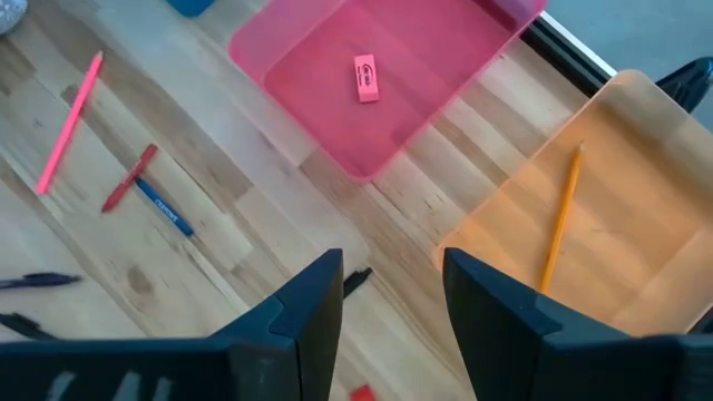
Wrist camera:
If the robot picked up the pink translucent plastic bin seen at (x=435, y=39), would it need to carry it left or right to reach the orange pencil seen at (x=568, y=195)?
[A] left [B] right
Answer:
B
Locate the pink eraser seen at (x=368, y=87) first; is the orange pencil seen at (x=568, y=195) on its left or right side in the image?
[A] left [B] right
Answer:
B
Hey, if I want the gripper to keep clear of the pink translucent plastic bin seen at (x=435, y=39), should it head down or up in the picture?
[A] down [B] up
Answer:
A
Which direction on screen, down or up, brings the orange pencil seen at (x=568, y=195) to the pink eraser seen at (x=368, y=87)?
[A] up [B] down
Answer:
A
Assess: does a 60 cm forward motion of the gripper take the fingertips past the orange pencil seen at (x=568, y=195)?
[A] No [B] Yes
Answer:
B
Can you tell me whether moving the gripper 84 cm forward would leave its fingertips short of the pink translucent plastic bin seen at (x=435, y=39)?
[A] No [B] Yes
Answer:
A
